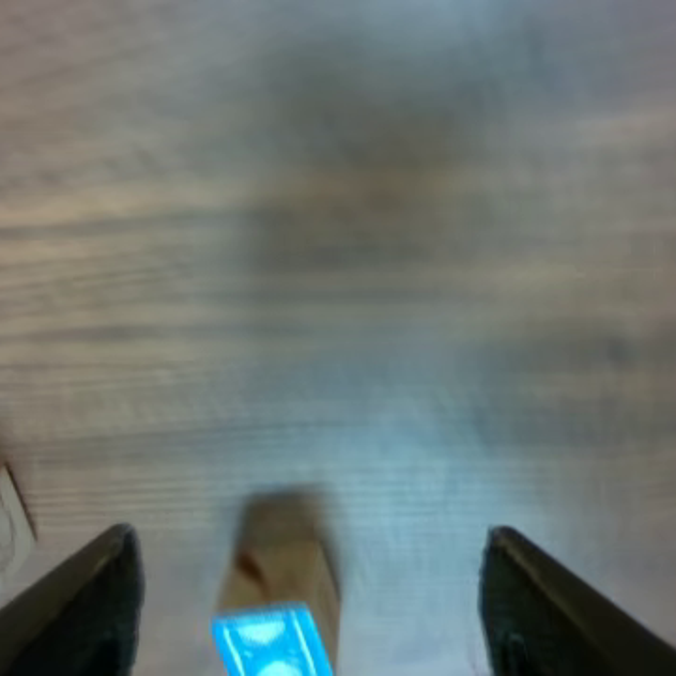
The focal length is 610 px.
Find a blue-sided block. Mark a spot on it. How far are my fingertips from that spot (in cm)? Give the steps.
Where the fingertips would meet: at (306, 558), depth: about 9.5 cm
Blue-sided block: at (269, 641), depth: about 16.5 cm
Forward = object depth - fingertip depth = 16.5 - 9.5 = 7.0 cm
Right of the fingertips: about -1.0 cm
Down from the fingertips: about 4.9 cm
Distance = sqrt(forward^2 + right^2 + down^2) = sqrt(7.0^2 + (-1.0)^2 + 4.9^2) = 8.6 cm
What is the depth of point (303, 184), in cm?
15.5
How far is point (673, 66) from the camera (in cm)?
13.7
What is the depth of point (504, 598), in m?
0.09
